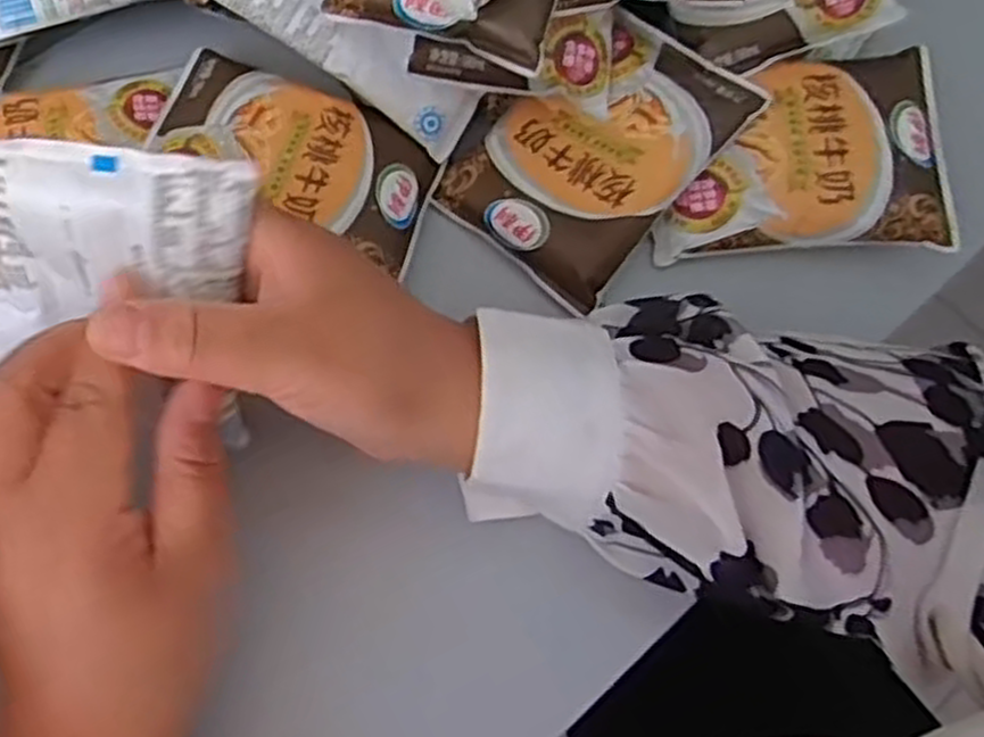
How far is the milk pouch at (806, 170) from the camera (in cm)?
41.4
